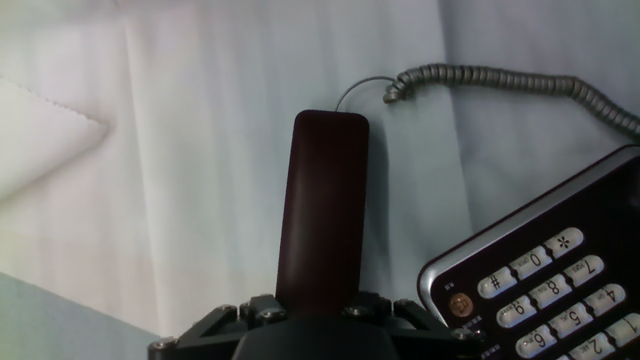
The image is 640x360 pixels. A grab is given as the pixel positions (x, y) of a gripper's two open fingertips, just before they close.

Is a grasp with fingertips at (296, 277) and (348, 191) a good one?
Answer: No

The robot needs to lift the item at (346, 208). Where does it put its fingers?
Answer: [[269, 200], [380, 211]]

